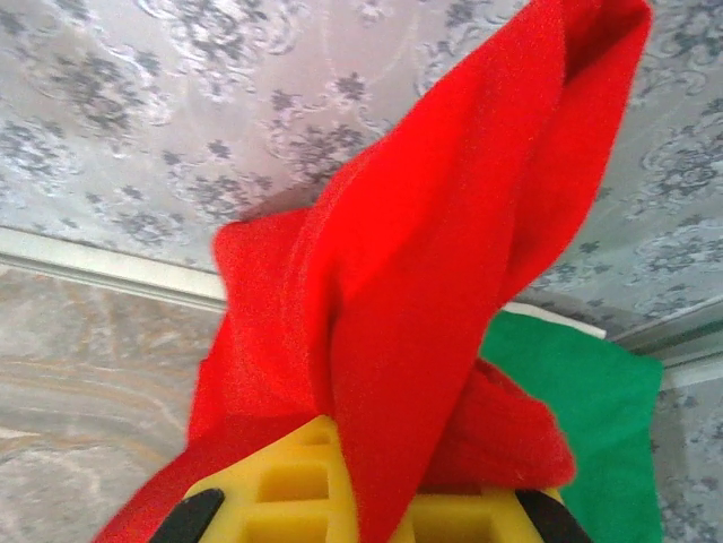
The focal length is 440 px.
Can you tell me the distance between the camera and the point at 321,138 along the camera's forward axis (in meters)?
0.222

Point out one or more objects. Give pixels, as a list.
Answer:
- red cloth (418, 284)

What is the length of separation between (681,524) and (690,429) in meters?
0.073

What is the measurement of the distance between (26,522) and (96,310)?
0.136m

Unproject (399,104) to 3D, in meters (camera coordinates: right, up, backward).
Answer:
(0.016, 0.075, -0.197)

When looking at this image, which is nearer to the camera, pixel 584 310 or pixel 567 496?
pixel 567 496

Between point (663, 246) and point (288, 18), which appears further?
point (663, 246)

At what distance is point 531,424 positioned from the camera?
0.070 meters

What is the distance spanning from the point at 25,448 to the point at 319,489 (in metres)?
0.302

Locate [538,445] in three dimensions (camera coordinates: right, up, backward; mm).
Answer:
(27, -27, -67)

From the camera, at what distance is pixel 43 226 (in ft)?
1.104

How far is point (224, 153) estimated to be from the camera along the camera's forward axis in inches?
9.44

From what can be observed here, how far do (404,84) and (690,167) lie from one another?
0.144 metres

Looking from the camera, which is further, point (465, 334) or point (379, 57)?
point (379, 57)

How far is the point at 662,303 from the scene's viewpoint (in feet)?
1.093

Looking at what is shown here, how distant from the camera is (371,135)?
21.6cm

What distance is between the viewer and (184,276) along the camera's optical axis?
0.358m

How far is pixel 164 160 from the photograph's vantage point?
0.822 ft
